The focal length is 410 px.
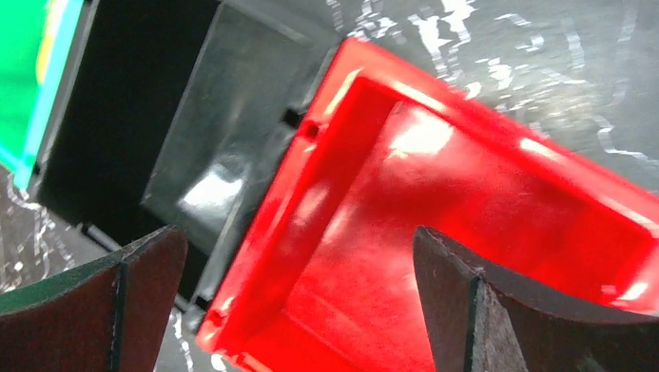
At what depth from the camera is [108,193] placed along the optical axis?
0.244m

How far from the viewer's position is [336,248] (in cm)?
23.2

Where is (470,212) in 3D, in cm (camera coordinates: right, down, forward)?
(6.9, 1.3, 20.6)

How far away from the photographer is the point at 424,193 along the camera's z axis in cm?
21.2

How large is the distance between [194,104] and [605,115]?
22.1 cm

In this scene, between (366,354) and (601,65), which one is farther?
(366,354)

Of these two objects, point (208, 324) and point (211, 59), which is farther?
point (211, 59)

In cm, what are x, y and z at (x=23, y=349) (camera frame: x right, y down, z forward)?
(-4.9, 2.6, 6.3)

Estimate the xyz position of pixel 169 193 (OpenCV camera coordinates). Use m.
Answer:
(-0.107, 0.005, 0.272)

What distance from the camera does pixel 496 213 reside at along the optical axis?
0.660 ft

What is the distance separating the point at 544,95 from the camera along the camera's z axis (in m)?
0.191

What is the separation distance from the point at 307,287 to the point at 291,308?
1.8 centimetres

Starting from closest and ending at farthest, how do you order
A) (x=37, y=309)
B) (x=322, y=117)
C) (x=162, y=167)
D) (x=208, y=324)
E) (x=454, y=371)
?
(x=37, y=309) < (x=454, y=371) < (x=322, y=117) < (x=208, y=324) < (x=162, y=167)

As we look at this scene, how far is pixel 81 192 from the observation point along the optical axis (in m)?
0.225

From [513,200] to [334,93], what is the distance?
109 millimetres

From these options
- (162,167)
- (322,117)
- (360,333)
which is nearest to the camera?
(322,117)

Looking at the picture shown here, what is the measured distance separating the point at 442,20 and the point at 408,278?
0.133m

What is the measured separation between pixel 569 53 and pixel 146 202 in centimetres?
25.9

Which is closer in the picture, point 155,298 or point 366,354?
point 155,298

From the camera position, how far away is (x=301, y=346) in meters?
0.232

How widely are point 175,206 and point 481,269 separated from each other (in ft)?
0.729

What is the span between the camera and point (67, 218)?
0.711 feet

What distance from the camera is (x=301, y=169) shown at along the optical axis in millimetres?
150
